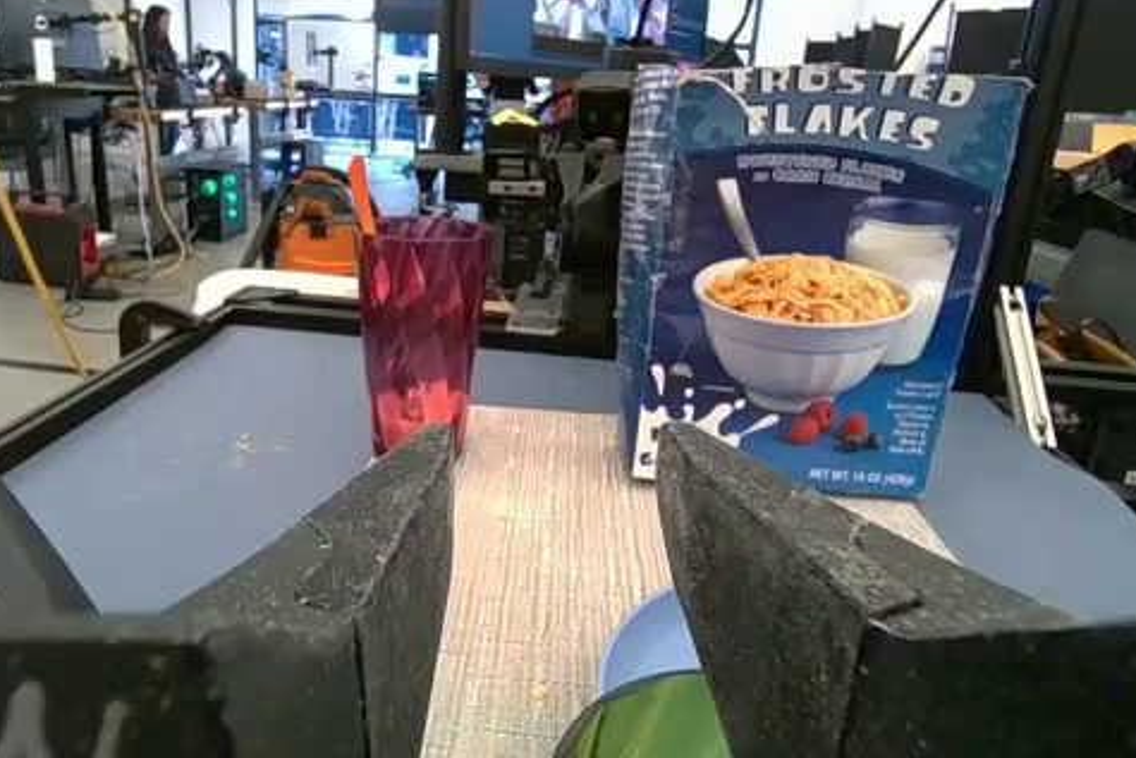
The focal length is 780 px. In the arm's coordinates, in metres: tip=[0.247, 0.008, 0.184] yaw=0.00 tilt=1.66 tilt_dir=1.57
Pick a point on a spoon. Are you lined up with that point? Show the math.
Spoon: pixel (728, 182)
Where the gripper would land, going straight down: below the picture
Gap right in the picture ≈ 0.131 m
Gap up in the picture ≈ 0.370 m
Picture right, in the arm's axes = (cos(yaw), sin(yaw)) = (cos(0.00), sin(0.00)) = (1.000, 0.000)
Picture up, in the arm's axes = (-sin(yaw), cos(yaw)) = (0.000, 1.000)
Move = gap right × picture right + gap up × picture up = 0.131 × (1.000, 0.000) + 0.370 × (0.000, 1.000) = (0.131, 0.370) m
New position = tip + move = (0.247, 0.008) + (0.131, 0.370) = (0.378, 0.378) m
Length of the move = √(0.131² + 0.370²) = 0.393 m
Lined up (within 0.02 m)? 0.393 ≥ 0.02, so no
